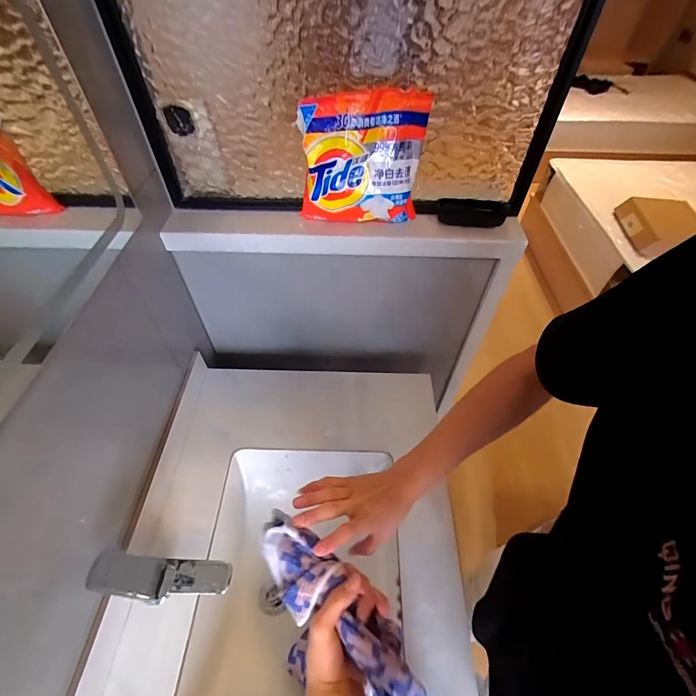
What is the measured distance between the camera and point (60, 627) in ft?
1.541

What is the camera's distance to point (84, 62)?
0.451 m

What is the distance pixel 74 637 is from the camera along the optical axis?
1.543 feet

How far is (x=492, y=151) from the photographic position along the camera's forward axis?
0.541 metres

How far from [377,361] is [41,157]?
28.01 inches

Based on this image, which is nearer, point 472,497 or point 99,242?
point 99,242

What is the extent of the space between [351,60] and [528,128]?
10.35 inches

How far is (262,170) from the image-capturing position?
58.3cm

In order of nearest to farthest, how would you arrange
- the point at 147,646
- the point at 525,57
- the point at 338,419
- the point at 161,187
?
1. the point at 525,57
2. the point at 147,646
3. the point at 161,187
4. the point at 338,419

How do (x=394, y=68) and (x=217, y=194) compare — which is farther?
(x=217, y=194)

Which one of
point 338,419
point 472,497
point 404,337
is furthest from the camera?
point 472,497

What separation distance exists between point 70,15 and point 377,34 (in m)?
0.361

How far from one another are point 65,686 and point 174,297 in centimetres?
57.4

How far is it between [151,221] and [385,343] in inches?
20.01

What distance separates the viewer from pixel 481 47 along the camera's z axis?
0.441 m

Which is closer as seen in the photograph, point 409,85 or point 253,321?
point 409,85

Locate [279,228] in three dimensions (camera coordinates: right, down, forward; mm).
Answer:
(-126, -217, 655)

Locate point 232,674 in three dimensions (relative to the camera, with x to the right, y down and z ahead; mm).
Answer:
(-182, 513, 564)

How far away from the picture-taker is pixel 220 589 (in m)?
0.433

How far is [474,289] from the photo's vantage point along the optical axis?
0.681 meters

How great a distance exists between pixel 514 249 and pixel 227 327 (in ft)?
1.900

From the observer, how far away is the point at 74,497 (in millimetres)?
535

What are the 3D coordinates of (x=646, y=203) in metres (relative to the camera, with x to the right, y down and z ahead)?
(1.264, -0.611, 1.520)
